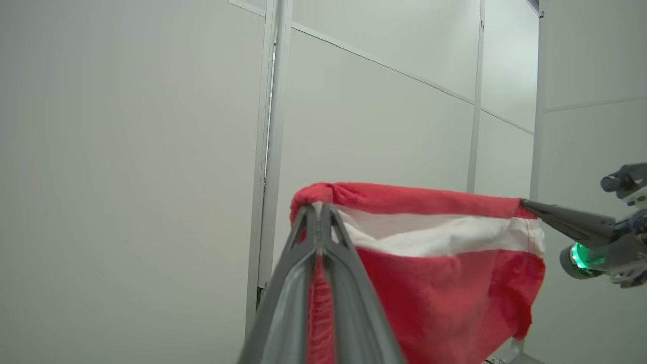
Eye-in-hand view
Question: is the spot at (518, 100) behind the spot at (163, 177) depth-wise
Answer: Yes.

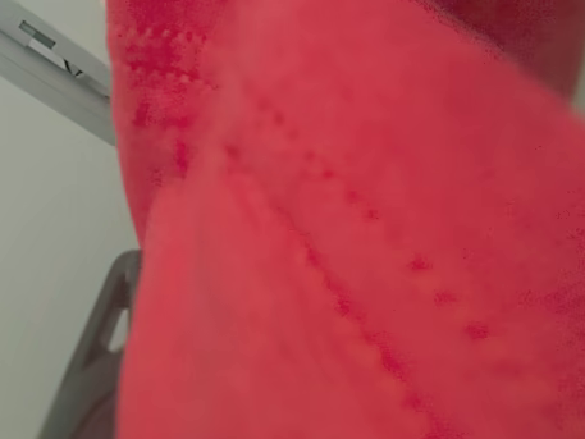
Question: is the spot at (13, 383) behind the spot at (3, 224) depth-wise
Answer: Yes.

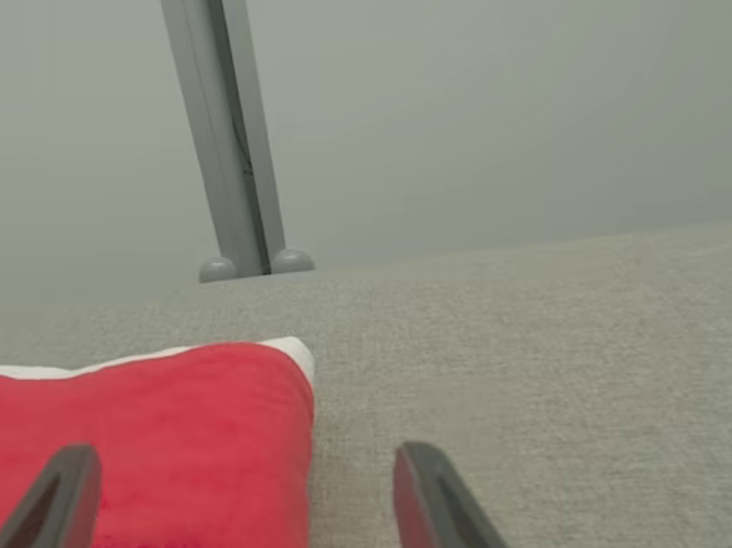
Question: is the spot at (352, 466) behind the spot at (402, 163) depth-wise
Answer: No.

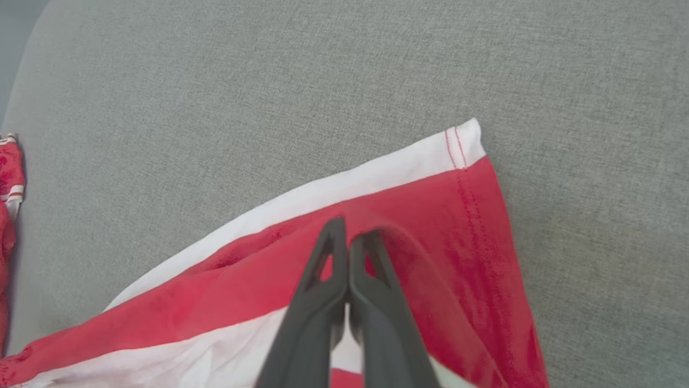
Question: is the spot at (626, 5) behind the spot at (683, 238) depth-wise
Answer: Yes.

